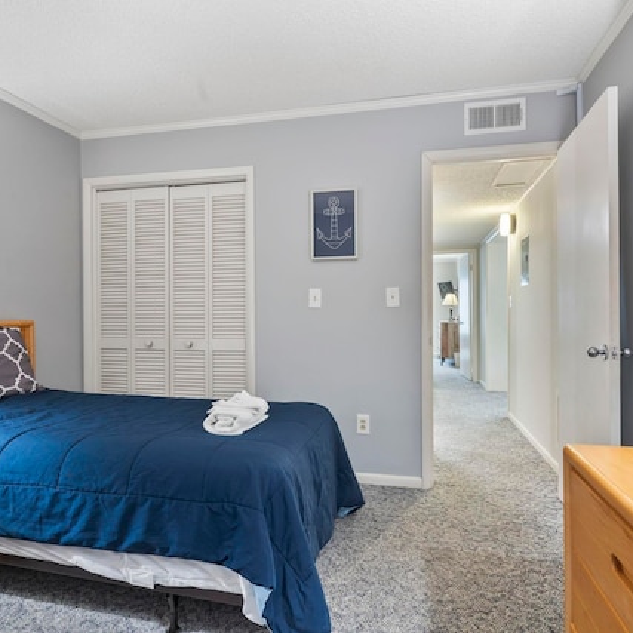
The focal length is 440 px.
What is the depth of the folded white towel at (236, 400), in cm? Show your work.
Edges: (212, 404), (269, 407)
True size ≈ 25.7 cm
Size in the image = √((269 − 212)² + (407 − 404)²) = 57 px
Depth = focal length × true size / size in the image = 440 × 25.7 / 57 = 198.4 cm
